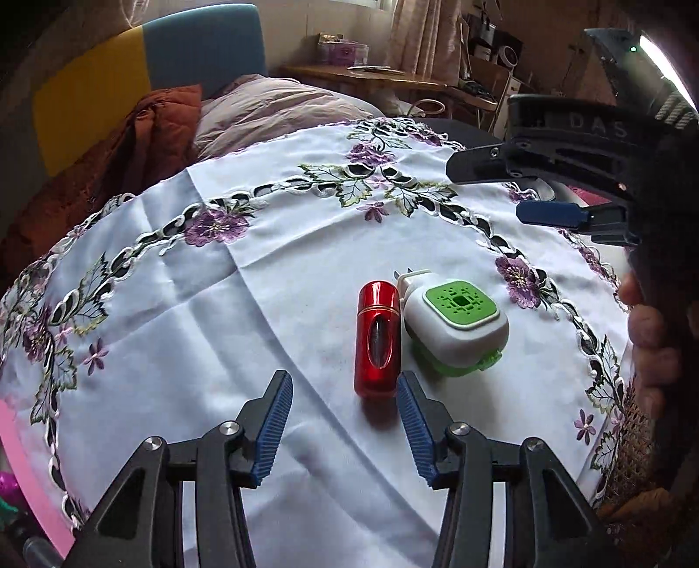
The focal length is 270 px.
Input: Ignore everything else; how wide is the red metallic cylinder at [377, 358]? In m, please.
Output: Roughly 0.024 m.
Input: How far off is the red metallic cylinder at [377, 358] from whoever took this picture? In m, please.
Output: Roughly 0.137 m.
